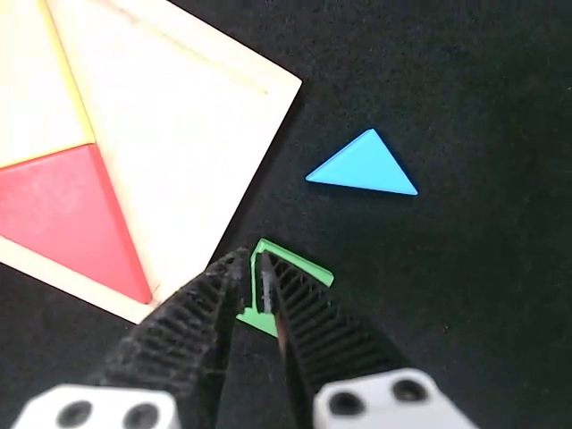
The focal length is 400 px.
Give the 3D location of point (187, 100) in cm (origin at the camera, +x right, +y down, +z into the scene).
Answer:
(-4.3, -4.6, 16.2)

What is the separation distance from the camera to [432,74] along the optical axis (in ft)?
0.557

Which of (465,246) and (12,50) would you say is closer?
(12,50)

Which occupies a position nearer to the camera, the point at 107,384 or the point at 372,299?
the point at 107,384

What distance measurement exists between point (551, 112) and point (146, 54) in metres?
0.173

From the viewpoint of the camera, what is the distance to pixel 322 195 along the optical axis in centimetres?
17.4

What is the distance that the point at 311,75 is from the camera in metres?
0.165

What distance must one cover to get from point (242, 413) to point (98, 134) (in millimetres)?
138

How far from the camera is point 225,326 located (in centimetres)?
10.5

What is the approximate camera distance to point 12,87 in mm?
155

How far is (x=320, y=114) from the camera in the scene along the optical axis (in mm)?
168

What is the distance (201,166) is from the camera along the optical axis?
167 millimetres

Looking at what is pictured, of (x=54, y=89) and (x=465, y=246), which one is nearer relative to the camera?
(x=54, y=89)

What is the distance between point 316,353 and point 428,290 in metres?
0.112

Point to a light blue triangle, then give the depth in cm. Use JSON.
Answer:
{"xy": [365, 166], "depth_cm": 16.5}

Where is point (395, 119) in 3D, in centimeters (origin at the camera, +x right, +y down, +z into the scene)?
(4.3, -4.1, 17.1)

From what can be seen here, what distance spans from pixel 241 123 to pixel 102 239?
7.5cm

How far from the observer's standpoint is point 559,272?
190 mm

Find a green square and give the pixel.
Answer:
[308, 268]
